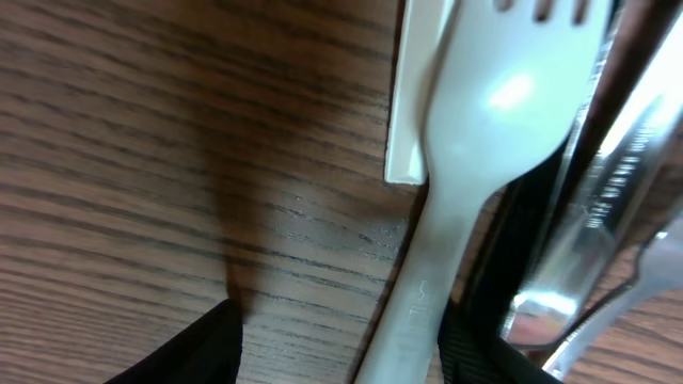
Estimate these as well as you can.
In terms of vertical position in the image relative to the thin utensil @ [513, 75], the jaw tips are further down.
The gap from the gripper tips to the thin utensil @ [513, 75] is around 72 mm.
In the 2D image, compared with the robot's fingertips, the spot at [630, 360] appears lower.
